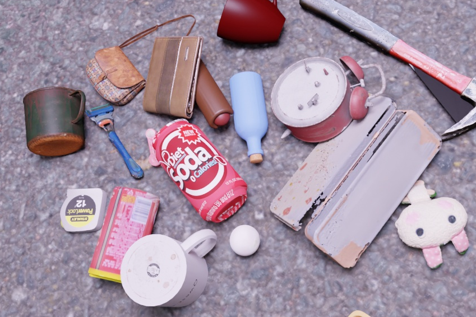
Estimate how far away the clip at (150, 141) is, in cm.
76.7
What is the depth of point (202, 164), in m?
0.672
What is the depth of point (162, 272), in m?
0.618
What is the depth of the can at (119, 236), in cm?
70.1
